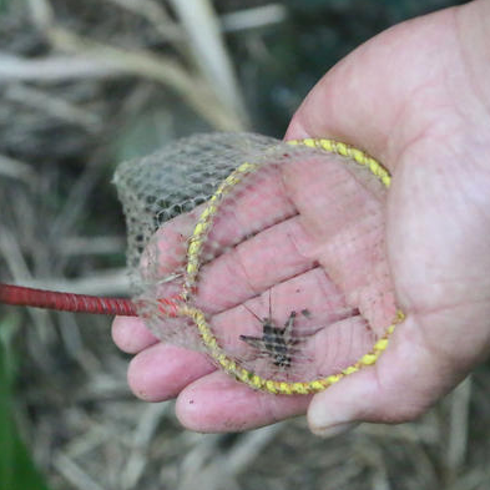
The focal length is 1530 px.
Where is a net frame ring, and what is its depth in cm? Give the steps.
Pixel: (195, 268)
Opposite edges: (254, 388), (287, 141)
Span in pixels = √((287 - 254)² + (388 - 141)²) = 249 px
Physical span ≈ 7.8 cm
Depth = focal length × physical span / span in pixels = 1530 × 7.8 / 249 = 47.9 cm
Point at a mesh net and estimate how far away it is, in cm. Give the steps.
Pixel: (262, 256)
Opposite edges: (122, 166), (387, 336)
Span in pixels = √((387 - 122)² + (336 - 166)²) = 315 px
Physical span ≈ 10.1 cm
Depth = focal length × physical span / span in pixels = 1530 × 10.1 / 315 = 49.1 cm
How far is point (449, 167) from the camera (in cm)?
43.8
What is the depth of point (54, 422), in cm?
64.2
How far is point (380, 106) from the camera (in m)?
0.469
